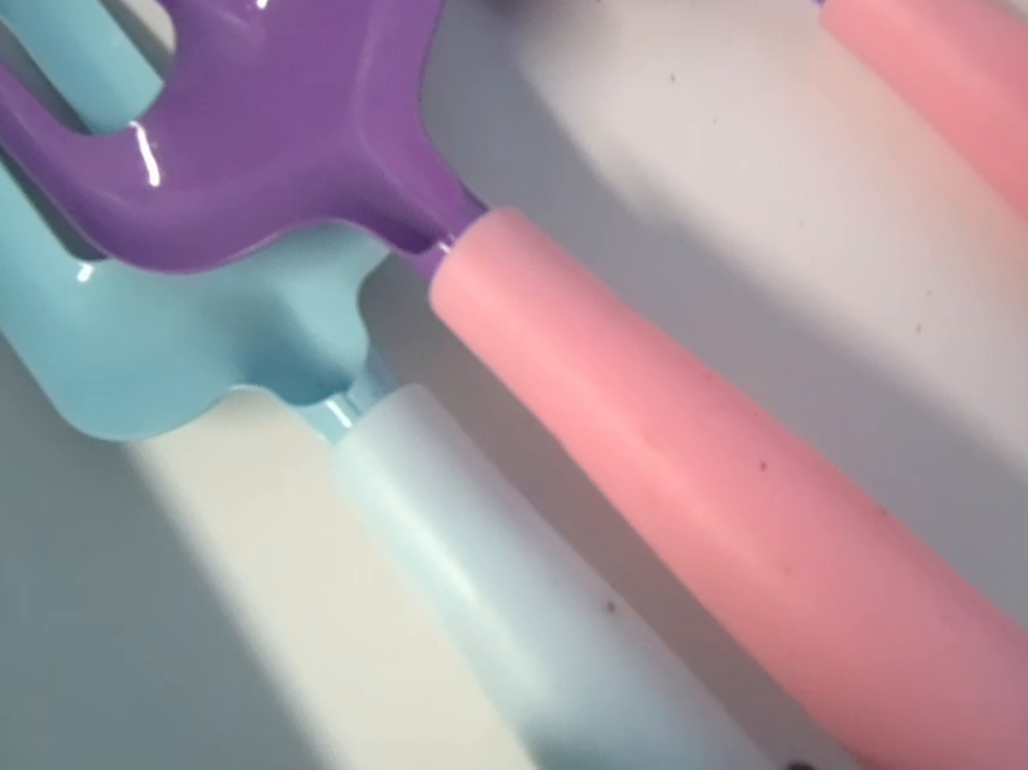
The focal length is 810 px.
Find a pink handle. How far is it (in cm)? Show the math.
Pixel: (1003, 753)
Edge pixels: (727, 628), (863, 493)
Apparent size = sqrt((863 - 727)^2 + (628 - 493)^2) = 192 px
Physical size: about 2.4 cm
Distance from the camera = focal length * physical size / apparent size = 810 * 2.4 / 192 = 10.1 cm
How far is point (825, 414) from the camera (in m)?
0.127
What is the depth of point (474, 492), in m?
0.108
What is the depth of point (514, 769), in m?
0.120
